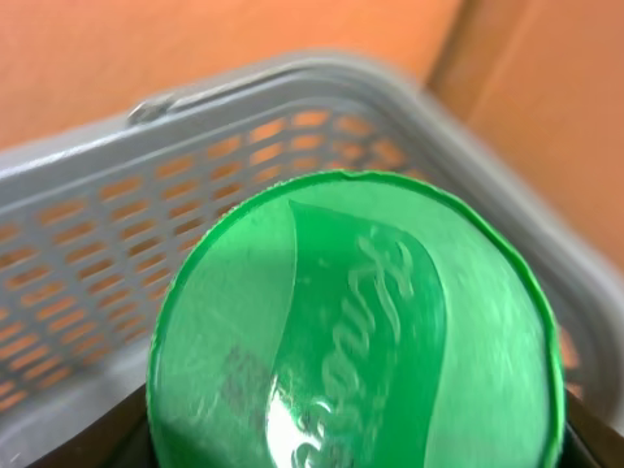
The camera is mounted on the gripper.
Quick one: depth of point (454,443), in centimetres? 6.1cm
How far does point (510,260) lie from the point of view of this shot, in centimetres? 7.2cm
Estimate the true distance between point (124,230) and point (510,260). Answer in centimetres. 27.9cm
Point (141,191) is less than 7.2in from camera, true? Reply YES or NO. NO
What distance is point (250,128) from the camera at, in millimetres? 291mm
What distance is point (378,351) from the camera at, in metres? 0.069m
